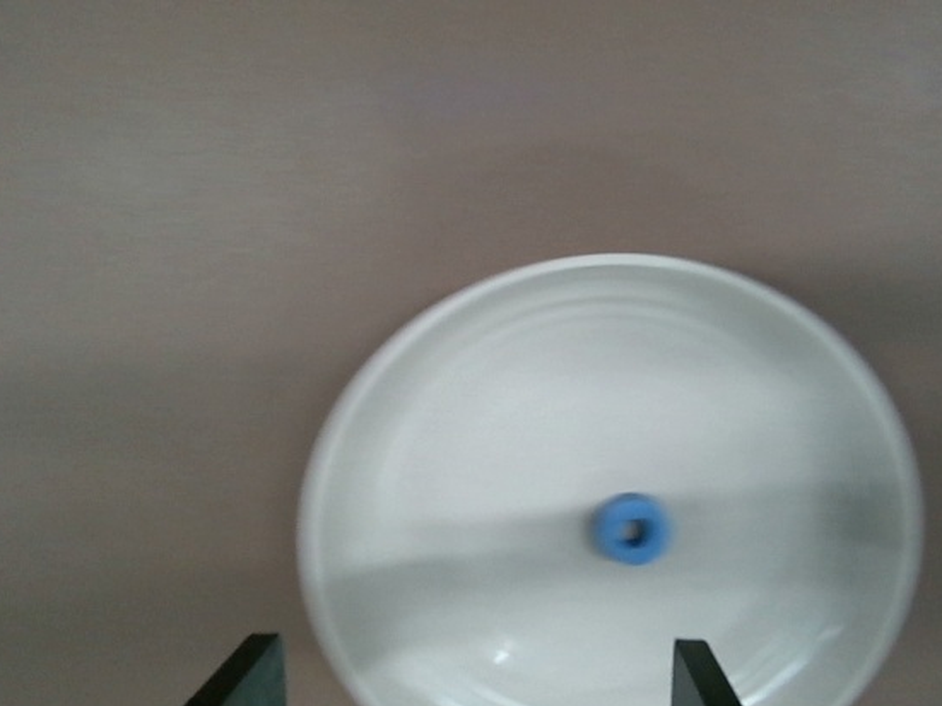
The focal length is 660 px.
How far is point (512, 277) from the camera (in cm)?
19.4
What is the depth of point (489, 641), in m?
0.244
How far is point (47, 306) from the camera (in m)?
0.222
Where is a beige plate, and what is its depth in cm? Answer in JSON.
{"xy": [489, 428], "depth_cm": 22.4}
